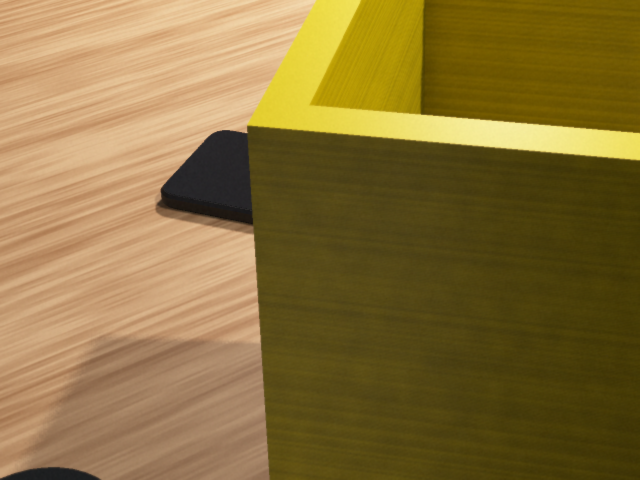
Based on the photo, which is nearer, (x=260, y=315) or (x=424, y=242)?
(x=424, y=242)

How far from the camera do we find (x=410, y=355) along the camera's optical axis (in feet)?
1.177

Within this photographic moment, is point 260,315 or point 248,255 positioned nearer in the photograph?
point 260,315

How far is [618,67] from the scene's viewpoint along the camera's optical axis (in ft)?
1.661

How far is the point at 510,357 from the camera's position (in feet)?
1.154

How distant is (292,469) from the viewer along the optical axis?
15.36 inches

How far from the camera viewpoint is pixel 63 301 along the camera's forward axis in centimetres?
65.1

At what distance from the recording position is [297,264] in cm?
35.1

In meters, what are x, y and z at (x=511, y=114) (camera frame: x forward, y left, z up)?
(0.526, -0.071, 0.047)

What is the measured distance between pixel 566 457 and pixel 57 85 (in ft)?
1.760

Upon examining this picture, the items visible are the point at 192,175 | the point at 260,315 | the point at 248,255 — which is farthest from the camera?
the point at 192,175

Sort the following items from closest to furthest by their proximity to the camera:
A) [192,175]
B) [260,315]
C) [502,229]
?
[502,229]
[260,315]
[192,175]

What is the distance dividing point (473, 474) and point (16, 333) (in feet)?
1.022

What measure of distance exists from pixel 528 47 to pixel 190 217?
25.0 cm

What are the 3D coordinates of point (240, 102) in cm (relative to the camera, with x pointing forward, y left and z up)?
(80.9, 4.6, 7.9)

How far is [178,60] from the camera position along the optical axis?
33.70 inches

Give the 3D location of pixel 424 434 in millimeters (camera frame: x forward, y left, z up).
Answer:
(372, -28, -51)

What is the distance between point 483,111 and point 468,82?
13 mm

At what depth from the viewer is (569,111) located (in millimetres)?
520

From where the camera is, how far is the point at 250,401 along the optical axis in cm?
58.8

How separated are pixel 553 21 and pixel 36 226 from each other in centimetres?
31.1

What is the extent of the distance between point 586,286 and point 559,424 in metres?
0.044

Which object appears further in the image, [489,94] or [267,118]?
[489,94]
